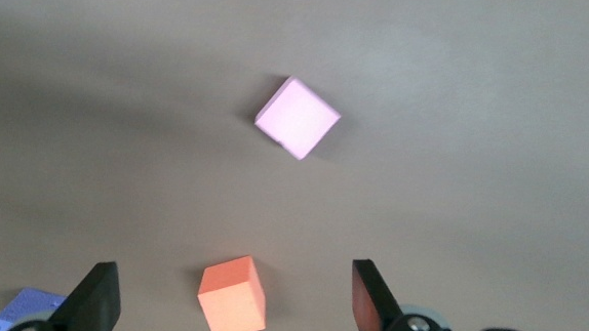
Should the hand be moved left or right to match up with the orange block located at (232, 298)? left
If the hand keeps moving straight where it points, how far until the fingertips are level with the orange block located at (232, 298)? 25.4cm
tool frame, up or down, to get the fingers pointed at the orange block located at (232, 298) down
